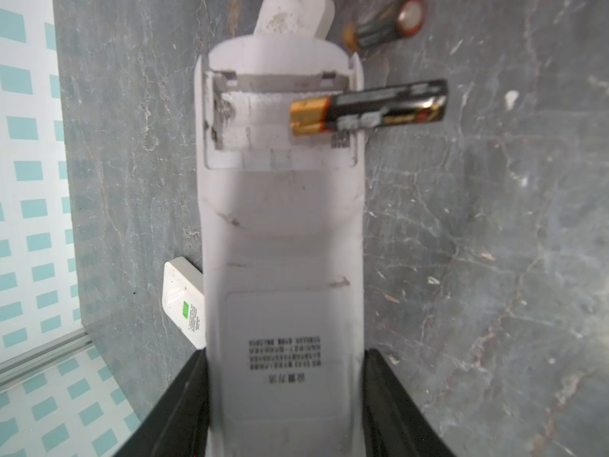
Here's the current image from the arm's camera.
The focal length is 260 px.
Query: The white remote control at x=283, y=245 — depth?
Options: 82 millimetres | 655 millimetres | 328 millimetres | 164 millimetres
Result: 82 millimetres
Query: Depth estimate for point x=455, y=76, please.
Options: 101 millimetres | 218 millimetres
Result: 101 millimetres
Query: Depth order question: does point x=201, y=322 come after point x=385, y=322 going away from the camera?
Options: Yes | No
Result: Yes
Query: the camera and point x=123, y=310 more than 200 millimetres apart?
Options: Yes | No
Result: Yes
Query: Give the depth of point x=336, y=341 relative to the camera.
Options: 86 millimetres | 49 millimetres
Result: 86 millimetres
